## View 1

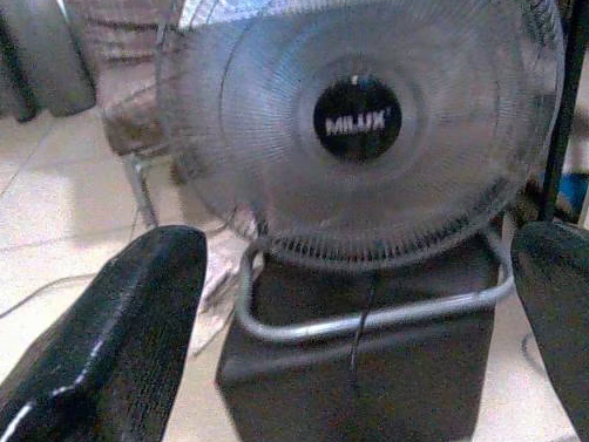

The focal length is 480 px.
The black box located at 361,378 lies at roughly 639mm from the camera.
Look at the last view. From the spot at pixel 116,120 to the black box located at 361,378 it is 818mm.
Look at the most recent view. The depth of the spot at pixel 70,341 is 64mm.
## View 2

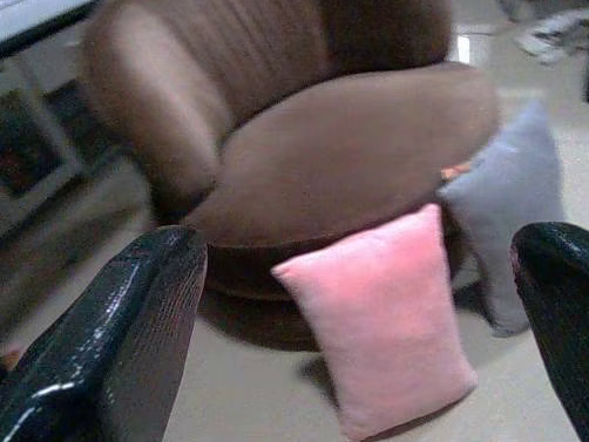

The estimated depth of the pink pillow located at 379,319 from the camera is 716mm.
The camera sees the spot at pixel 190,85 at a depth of 974mm.
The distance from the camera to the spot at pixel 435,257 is 729mm.
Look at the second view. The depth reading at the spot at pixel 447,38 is 1082mm.
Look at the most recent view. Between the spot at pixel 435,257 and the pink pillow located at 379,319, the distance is 128mm.
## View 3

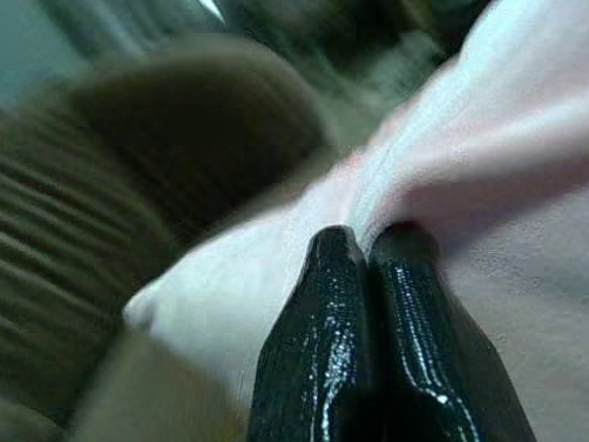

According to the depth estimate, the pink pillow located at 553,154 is 79mm from the camera.
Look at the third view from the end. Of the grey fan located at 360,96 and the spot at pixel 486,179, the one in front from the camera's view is the grey fan located at 360,96.
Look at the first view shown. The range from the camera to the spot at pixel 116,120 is 1120mm.
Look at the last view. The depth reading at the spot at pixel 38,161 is 696mm.
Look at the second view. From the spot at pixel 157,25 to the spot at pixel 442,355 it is 820mm.
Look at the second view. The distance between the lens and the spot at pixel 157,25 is 968mm.
